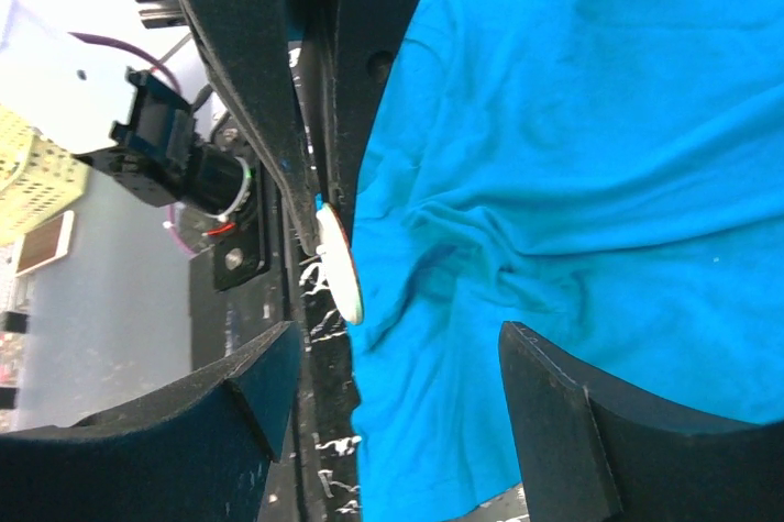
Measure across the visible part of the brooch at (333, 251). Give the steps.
Actual size ≈ 4.6 cm
Endpoints: (317, 198), (356, 324)
Size in pixels = √((356 - 317)² + (324 - 198)²) = 132 px
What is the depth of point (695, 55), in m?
0.273
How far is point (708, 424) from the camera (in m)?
0.065
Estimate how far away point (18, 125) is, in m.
0.840
